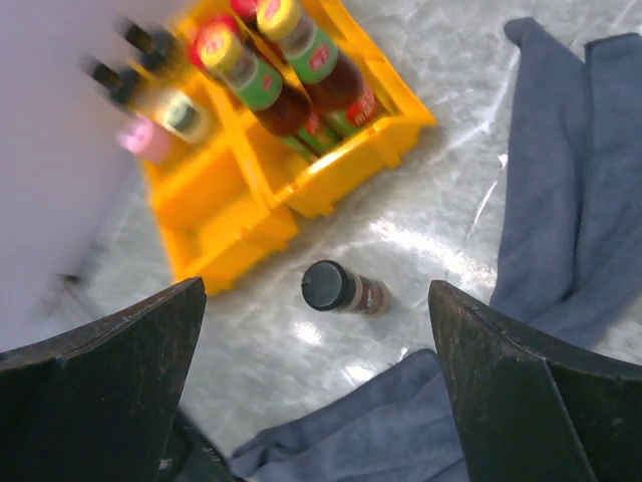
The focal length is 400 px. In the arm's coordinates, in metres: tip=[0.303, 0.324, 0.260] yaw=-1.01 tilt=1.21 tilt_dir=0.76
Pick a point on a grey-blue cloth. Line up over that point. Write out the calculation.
Grey-blue cloth: at (569, 263)
Going straight down, the gripper lands at: (449, 327)
Offset right in the picture ≈ 0.101 m
Offset up in the picture ≈ 0.045 m
Picture right, in the arm's axes = (cos(yaw), sin(yaw)) = (cos(-1.01), sin(-1.01)) = (0.532, -0.847)
Picture up, in the arm's axes = (-sin(yaw), cos(yaw)) = (0.847, 0.532)
Move = offset right · picture right + offset up · picture up = 0.101 · (0.532, -0.847) + 0.045 · (0.847, 0.532) = (0.092, -0.062) m
New position = tip + move = (0.303, 0.324) + (0.092, -0.062) = (0.395, 0.262) m
Distance to move = √(0.092² + (-0.062)²) = 0.111 m
Already lined up (within 0.02 m)? 0.111 ≥ 0.02, so no
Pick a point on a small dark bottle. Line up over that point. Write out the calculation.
Small dark bottle: at (331, 288)
Going straight down, the gripper lands at: (449, 327)
Offset right in the picture ≈ -0.066 m
Offset up in the picture ≈ 0.025 m
Picture right, in the arm's axes = (cos(yaw), sin(yaw)) = (cos(-1.01), sin(-1.01)) = (0.532, -0.847)
Picture up, in the arm's axes = (-sin(yaw), cos(yaw)) = (0.847, 0.532)
Move = offset right · picture right + offset up · picture up = -0.066 · (0.532, -0.847) + 0.025 · (0.847, 0.532) = (-0.014, 0.069) m
New position = tip + move = (0.303, 0.324) + (-0.014, 0.069) = (0.289, 0.393) m
Distance to move = √((-0.014)² + 0.069²) = 0.070 m
Already lined up (within 0.02 m)? 0.070 ≥ 0.02, so no
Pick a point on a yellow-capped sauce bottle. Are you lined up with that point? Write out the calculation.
Yellow-capped sauce bottle: at (335, 84)
Going straight down, the gripper lands at: (449, 327)
Offset right in the picture ≈ -0.057 m
Offset up in the picture ≈ 0.200 m
Picture right, in the arm's axes = (cos(yaw), sin(yaw)) = (cos(-1.01), sin(-1.01)) = (0.532, -0.847)
Picture up, in the arm's axes = (-sin(yaw), cos(yaw)) = (0.847, 0.532)
Move = offset right · picture right + offset up · picture up = -0.057 · (0.532, -0.847) + 0.200 · (0.847, 0.532) = (0.139, 0.155) m
New position = tip + move = (0.303, 0.324) + (0.139, 0.155) = (0.442, 0.479) m
Distance to move = √(0.139² + 0.155²) = 0.208 m
Lined up (within 0.02 m)? 0.208 ≥ 0.02, so no
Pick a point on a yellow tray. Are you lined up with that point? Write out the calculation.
Yellow tray: at (224, 196)
Going straight down, the gripper lands at: (449, 327)
Offset right in the picture ≈ -0.268 m
Offset up in the picture ≈ 0.172 m
Picture right, in the arm's axes = (cos(yaw), sin(yaw)) = (cos(-1.01), sin(-1.01)) = (0.532, -0.847)
Picture up, in the arm's axes = (-sin(yaw), cos(yaw)) = (0.847, 0.532)
Move = offset right · picture right + offset up · picture up = -0.268 · (0.532, -0.847) + 0.172 · (0.847, 0.532) = (0.003, 0.319) m
New position = tip + move = (0.303, 0.324) + (0.003, 0.319) = (0.306, 0.643) m
Distance to move = √(0.003² + 0.319²) = 0.319 m
Lined up (within 0.02 m)? 0.319 ≥ 0.02, so no
